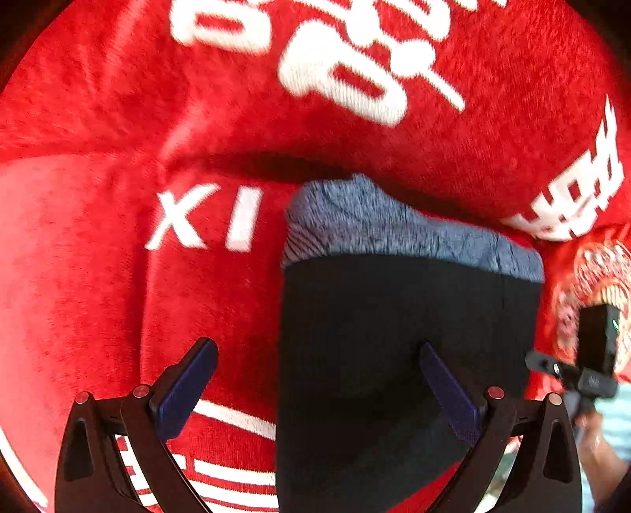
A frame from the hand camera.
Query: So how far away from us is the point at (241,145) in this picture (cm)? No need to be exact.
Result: Its depth is about 14 cm.
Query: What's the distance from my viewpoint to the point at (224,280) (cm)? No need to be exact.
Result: Roughly 16 cm.
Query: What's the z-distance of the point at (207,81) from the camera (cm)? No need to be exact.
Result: About 10 cm from the camera.
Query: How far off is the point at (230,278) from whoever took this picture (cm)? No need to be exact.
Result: 16 cm, roughly.
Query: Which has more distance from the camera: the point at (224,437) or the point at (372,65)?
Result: Farther: the point at (224,437)
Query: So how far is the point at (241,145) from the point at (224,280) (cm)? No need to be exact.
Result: Around 9 cm.
